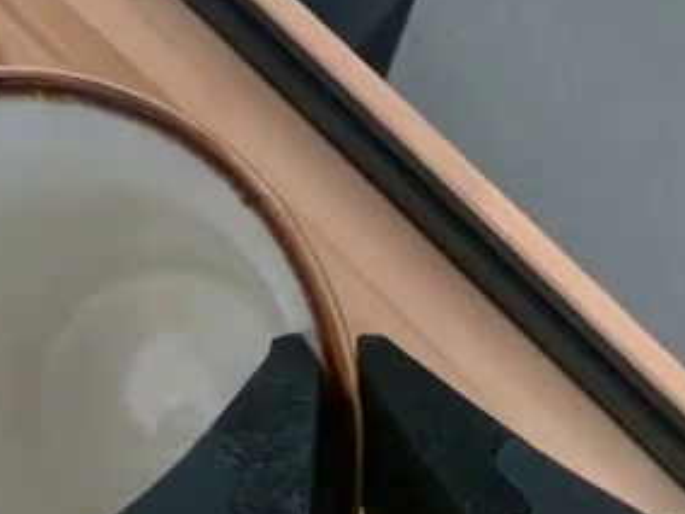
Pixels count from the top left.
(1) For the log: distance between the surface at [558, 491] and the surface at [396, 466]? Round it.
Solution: 2 cm.
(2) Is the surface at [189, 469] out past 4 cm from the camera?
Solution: Yes.
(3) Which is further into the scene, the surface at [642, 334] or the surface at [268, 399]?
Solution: The surface at [642, 334].
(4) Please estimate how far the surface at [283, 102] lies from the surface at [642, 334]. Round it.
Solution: 20 cm.
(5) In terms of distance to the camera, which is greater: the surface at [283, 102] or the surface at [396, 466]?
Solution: The surface at [283, 102].
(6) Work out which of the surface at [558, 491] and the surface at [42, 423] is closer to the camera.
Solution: The surface at [558, 491].
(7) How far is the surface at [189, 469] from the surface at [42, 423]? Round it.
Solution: 9 cm.
